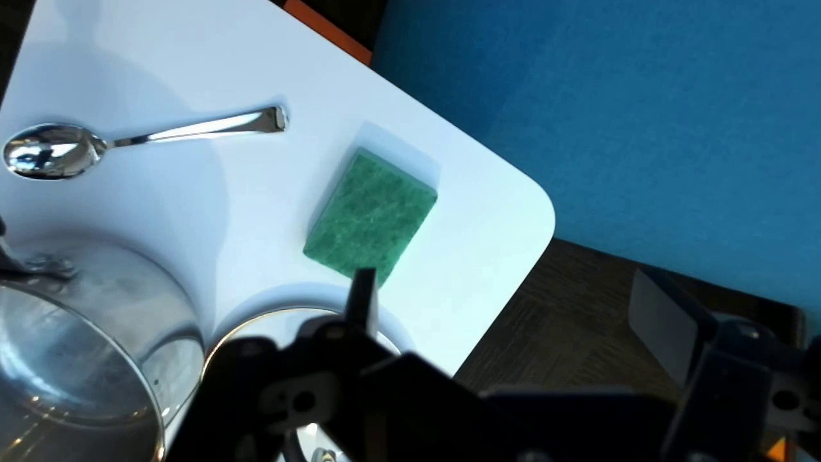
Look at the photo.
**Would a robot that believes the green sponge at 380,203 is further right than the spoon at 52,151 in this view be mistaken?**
No.

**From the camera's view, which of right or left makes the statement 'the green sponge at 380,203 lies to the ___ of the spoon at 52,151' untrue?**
Left.

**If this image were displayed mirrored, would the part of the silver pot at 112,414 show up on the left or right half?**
Right.

